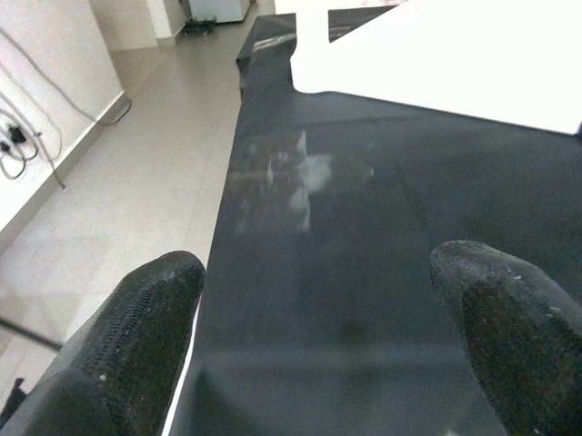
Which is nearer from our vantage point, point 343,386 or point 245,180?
point 343,386

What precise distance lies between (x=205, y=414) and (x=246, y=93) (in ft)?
1.369

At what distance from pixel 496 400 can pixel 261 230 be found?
0.232 meters

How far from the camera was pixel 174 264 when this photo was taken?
88mm

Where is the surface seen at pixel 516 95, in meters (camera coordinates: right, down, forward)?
(0.209, -0.115, 0.352)

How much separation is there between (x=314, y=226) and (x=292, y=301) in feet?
0.234

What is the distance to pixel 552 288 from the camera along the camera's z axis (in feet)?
0.226

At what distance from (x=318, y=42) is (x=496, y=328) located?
17.17 inches

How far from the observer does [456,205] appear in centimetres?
29.4

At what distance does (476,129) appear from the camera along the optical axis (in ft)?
1.231

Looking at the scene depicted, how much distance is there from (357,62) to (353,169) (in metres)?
0.159

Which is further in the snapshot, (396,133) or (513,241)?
(396,133)

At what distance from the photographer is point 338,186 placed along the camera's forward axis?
1.077 feet

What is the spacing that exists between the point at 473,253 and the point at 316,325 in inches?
6.01

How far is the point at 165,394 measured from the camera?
74mm

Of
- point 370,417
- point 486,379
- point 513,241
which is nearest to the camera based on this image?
point 486,379

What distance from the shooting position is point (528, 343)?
0.066m

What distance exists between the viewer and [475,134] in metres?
0.368

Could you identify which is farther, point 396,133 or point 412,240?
point 396,133

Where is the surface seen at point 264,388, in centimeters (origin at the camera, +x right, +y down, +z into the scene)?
(-1.8, 9.4, 20.1)

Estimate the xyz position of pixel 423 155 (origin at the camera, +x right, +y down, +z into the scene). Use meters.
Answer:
(0.120, -0.058, 0.351)

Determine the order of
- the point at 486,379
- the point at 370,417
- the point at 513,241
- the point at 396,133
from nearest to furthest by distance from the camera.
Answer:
1. the point at 486,379
2. the point at 370,417
3. the point at 513,241
4. the point at 396,133

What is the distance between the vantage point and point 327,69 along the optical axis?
447mm
